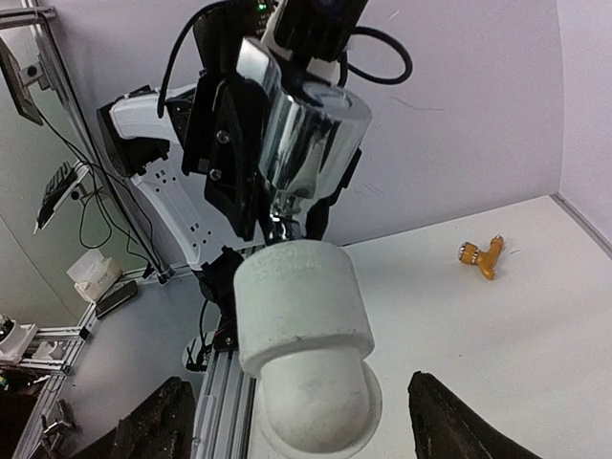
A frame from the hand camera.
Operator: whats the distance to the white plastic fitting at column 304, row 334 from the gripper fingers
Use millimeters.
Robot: The gap is 34 mm.
